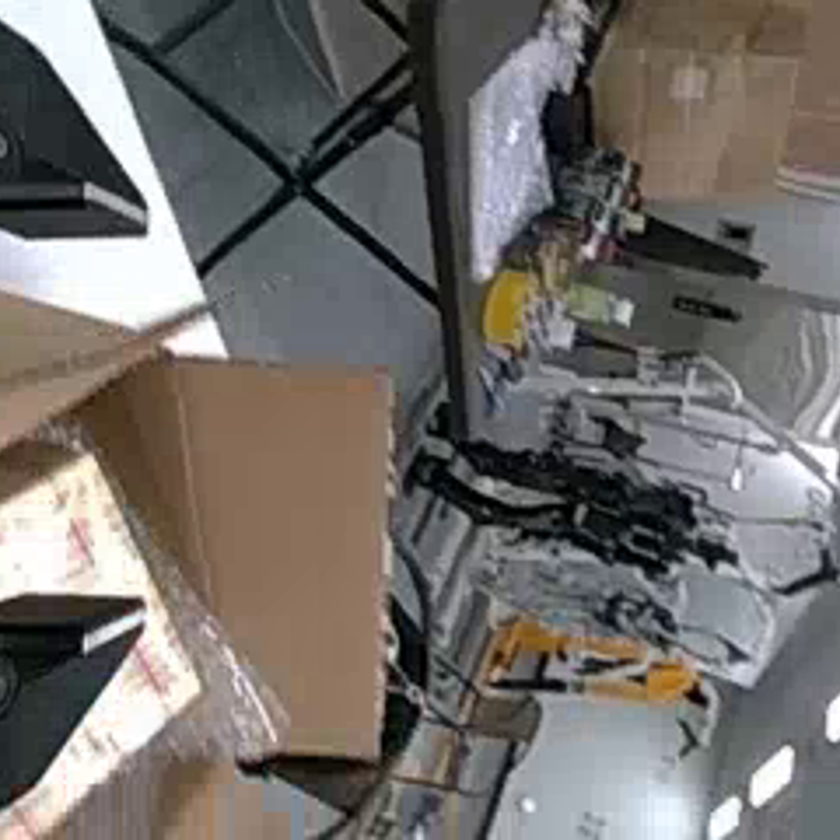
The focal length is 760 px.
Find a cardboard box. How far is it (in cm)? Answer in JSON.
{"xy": [698, 64], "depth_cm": 118.9}
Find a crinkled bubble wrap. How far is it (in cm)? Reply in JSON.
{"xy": [512, 169], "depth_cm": 100.6}
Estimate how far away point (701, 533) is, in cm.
298.8
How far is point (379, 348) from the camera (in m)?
2.67
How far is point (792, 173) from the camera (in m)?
3.10
